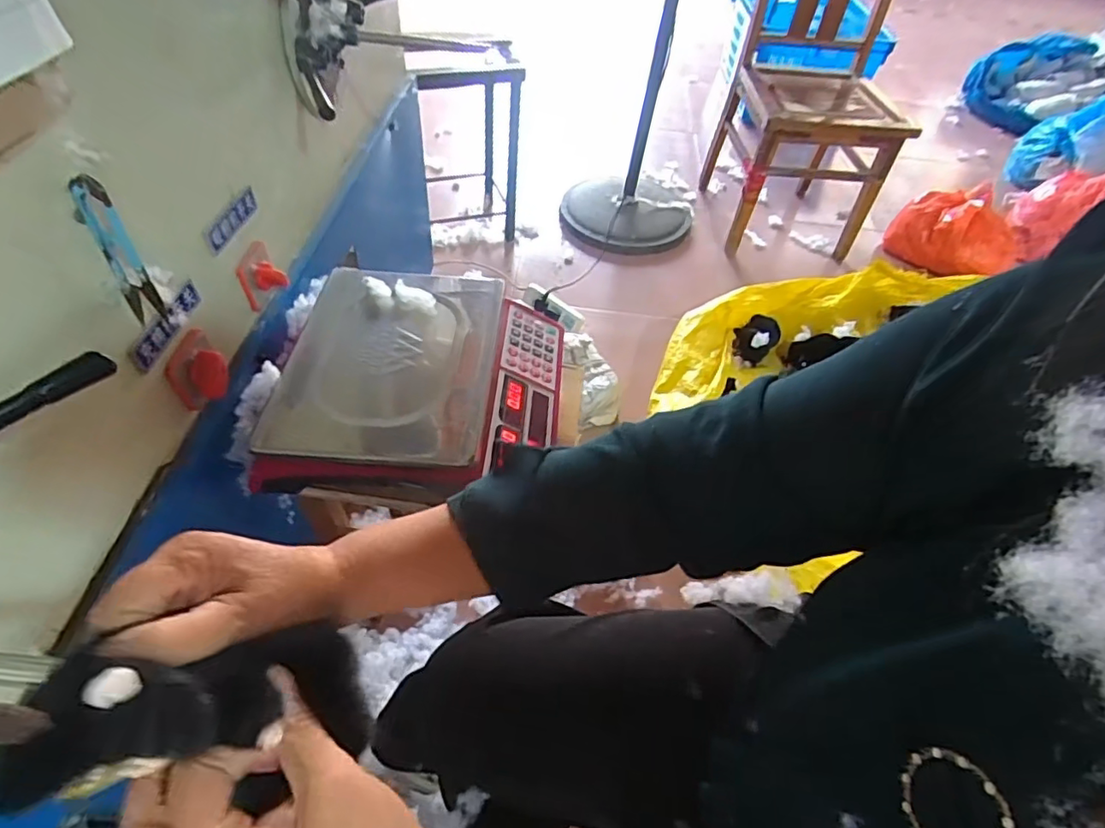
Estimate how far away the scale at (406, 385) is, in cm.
69.5
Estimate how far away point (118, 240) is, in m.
0.436
